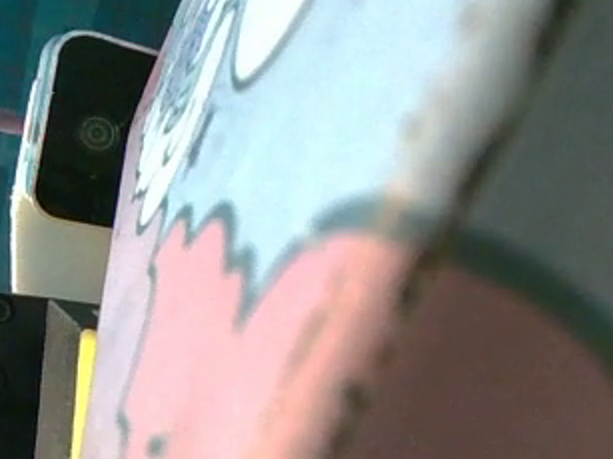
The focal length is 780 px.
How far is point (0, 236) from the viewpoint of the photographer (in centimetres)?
73.8

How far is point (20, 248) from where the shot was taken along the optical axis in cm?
19.2

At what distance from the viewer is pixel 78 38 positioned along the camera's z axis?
0.594ft

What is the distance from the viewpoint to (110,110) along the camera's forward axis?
0.607ft

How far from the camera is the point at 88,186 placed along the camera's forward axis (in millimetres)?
185

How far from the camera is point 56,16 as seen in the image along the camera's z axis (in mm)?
710

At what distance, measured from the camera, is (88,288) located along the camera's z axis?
193mm

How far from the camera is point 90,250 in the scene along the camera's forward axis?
0.619ft

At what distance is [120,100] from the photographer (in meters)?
0.18
